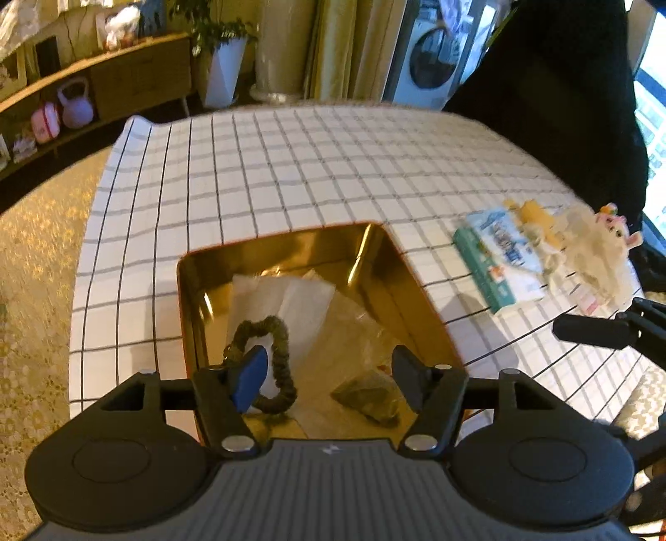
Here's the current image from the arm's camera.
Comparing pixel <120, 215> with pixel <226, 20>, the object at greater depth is pixel <226, 20>.
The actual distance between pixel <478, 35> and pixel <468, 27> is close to 14.7 cm.
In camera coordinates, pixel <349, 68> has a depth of 138.0 cm.
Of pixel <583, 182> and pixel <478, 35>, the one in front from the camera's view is pixel <583, 182>.
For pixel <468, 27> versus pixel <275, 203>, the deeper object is pixel <468, 27>.
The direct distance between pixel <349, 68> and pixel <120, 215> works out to 151.4 cm.
